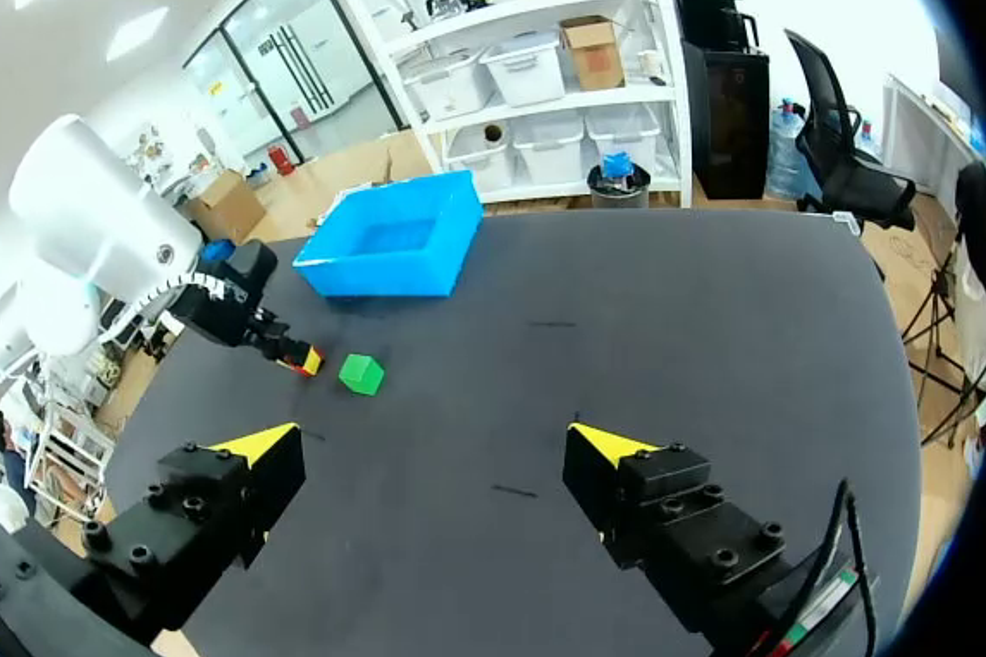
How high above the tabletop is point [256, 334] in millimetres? 105 mm
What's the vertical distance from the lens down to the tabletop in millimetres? 274 mm
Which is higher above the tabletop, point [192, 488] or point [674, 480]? Point [192, 488]
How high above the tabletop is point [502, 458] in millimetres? 0 mm
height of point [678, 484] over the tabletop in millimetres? 187 mm
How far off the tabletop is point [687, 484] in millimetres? 186 mm
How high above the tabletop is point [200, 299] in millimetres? 176 mm
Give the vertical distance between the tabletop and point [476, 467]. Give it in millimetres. 0 mm
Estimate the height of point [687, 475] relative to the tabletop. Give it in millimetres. 188 mm
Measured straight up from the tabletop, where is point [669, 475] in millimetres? 191 mm
